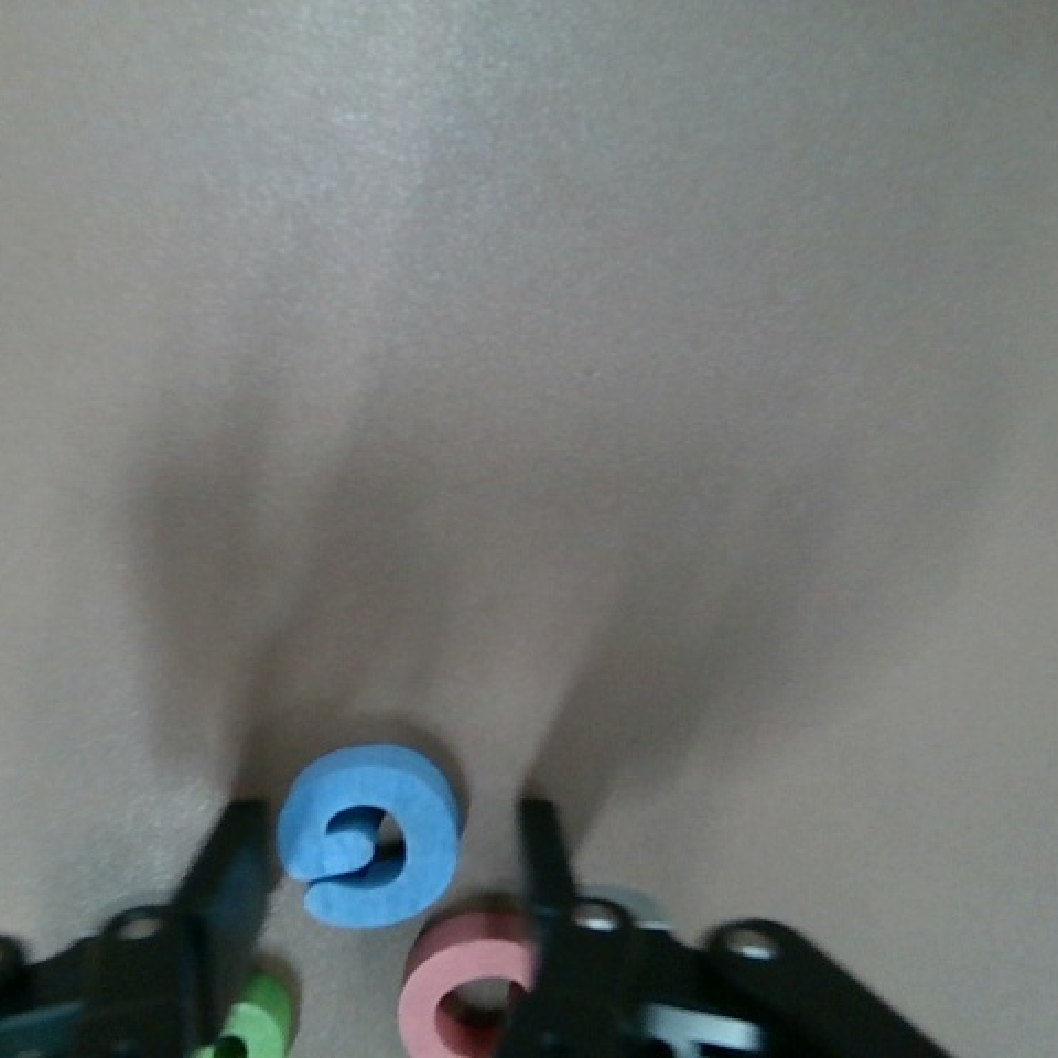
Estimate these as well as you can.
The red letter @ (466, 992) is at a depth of 16 centimeters.
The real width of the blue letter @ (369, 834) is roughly 3 centimeters.
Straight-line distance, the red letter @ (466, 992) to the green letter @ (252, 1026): 4 centimeters.
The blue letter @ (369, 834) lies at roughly 15 centimeters from the camera.
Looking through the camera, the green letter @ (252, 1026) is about 16 centimeters away.
